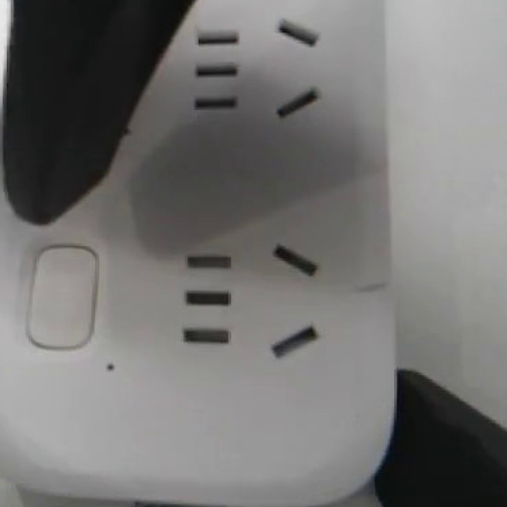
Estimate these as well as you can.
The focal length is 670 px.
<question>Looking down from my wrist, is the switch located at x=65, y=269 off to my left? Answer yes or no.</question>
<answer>Yes.</answer>
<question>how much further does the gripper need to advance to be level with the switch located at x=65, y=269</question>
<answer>Around 0.009m forward.</answer>
